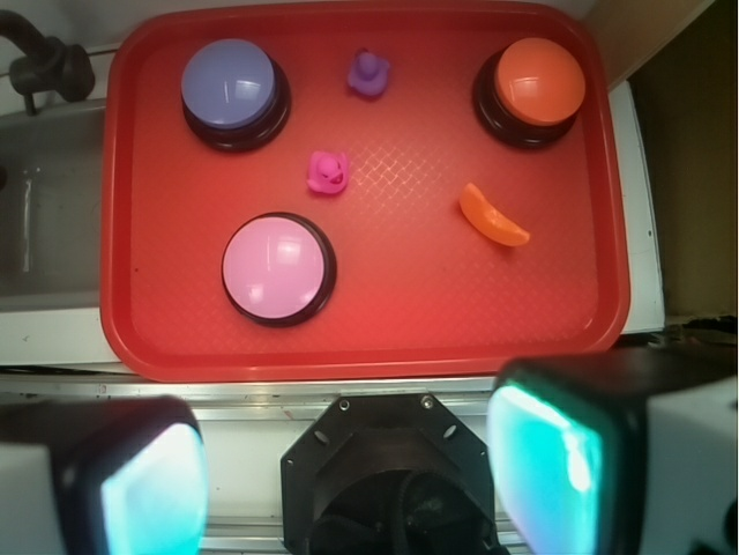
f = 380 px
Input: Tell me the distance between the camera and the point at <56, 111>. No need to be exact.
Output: Close to 313 mm.
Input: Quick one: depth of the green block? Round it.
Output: The camera can't see the green block from here.
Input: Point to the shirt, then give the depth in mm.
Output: I don't see any shirt in this image.
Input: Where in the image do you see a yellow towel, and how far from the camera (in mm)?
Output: This image doesn't seem to have a yellow towel in it.
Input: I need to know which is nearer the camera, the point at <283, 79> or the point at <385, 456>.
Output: The point at <385, 456>, it seems.
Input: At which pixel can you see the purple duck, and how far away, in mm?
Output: <367, 74>, 300 mm
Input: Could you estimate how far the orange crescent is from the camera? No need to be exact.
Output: Approximately 288 mm.
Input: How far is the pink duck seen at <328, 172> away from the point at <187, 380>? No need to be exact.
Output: About 192 mm, straight-line.
